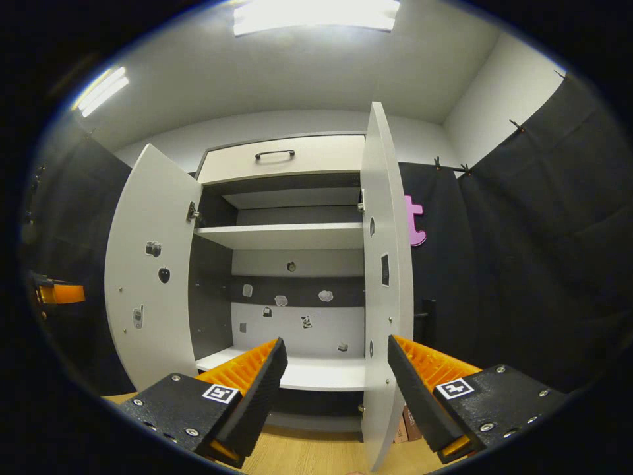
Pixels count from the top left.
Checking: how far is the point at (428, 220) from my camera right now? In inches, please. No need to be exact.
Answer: 40
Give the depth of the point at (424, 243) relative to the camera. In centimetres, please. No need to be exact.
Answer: 96
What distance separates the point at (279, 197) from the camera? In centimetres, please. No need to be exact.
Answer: 74
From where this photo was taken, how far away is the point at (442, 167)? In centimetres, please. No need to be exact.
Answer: 113
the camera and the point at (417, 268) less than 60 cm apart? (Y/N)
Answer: N.
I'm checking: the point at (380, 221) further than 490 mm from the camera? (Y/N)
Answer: N.
